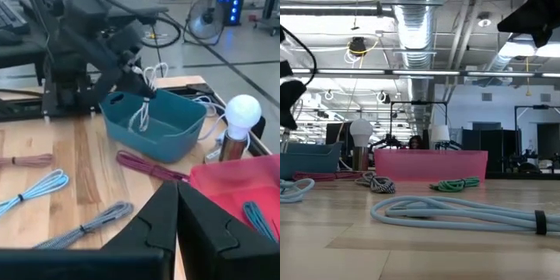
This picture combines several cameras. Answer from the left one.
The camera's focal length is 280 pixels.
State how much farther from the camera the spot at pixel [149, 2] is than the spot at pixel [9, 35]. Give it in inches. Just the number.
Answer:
9.2
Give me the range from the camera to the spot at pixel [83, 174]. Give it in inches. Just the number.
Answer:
20.5
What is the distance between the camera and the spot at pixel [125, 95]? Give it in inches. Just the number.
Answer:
25.4
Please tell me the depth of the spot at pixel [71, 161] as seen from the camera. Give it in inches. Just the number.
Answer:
21.7
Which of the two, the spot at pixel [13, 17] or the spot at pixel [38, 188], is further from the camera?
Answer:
spot at pixel [13, 17]
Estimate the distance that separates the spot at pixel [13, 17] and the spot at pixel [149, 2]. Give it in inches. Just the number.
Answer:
20.4
